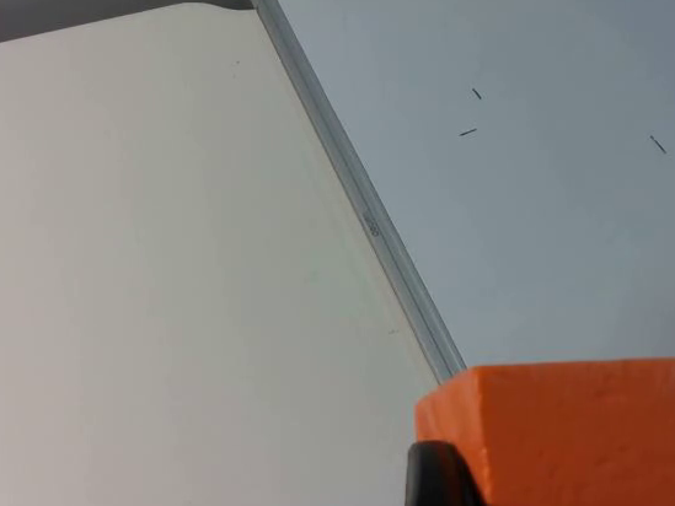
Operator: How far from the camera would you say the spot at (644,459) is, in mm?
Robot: 108 mm
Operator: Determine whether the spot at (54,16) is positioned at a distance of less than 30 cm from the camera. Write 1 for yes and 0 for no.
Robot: 0
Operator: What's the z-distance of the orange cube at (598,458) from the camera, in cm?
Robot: 10.8 cm
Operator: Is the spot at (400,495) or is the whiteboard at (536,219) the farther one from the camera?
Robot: the whiteboard at (536,219)
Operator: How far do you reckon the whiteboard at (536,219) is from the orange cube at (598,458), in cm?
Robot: 41.6 cm
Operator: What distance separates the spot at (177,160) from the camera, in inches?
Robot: 21.7 in
